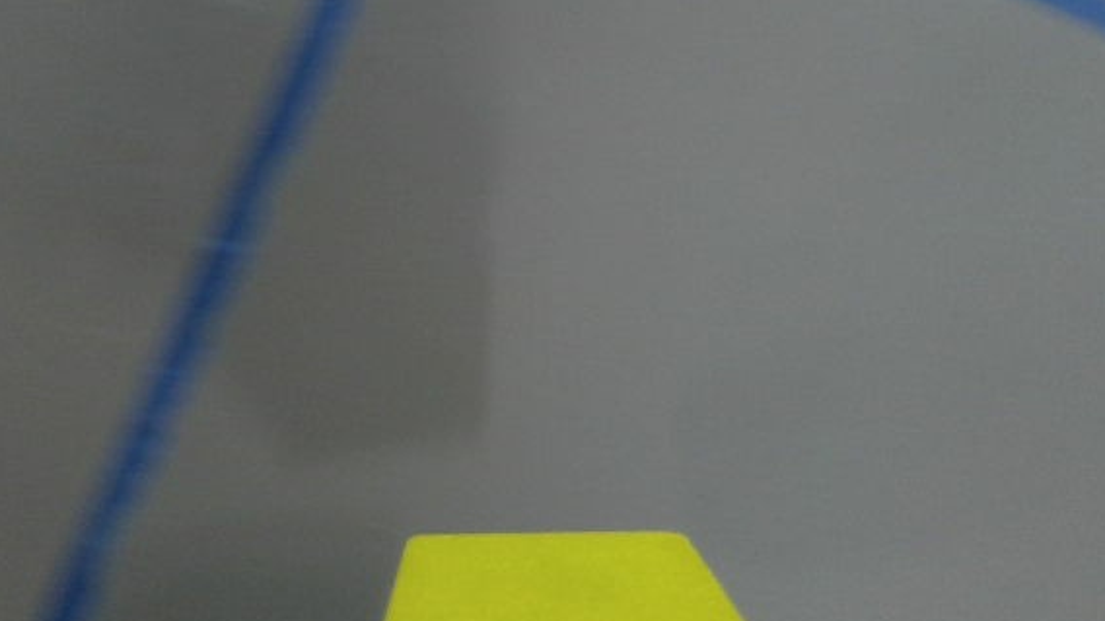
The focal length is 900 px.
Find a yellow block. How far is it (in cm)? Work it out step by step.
Location: (514, 598)
Opposite edges: (392, 598), (728, 598)
Span in the image = 728 - 392 = 336 px
True span ≈ 5.1 cm
Distance = focal length * true span / span in the image = 900 * 5.1 / 336 = 13.7 cm
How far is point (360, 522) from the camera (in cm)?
22.7
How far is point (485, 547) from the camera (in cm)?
15.2
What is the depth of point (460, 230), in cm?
22.5
